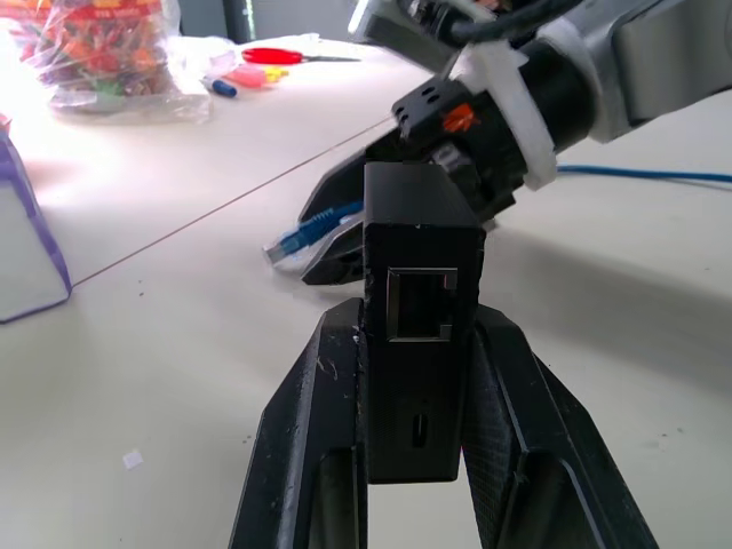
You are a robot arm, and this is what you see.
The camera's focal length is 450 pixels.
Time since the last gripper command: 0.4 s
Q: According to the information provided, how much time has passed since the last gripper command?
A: The last gripper command was issued 0.4 s ago.
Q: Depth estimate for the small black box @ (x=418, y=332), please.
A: ~8.0 centimeters
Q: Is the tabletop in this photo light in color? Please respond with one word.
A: Yes
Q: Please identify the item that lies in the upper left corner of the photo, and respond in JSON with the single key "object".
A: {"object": "clear plastic bag with colorful contents"}
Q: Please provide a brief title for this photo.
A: Two Robotic Grippers at Work
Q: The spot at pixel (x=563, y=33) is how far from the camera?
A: ~16.0 centimeters
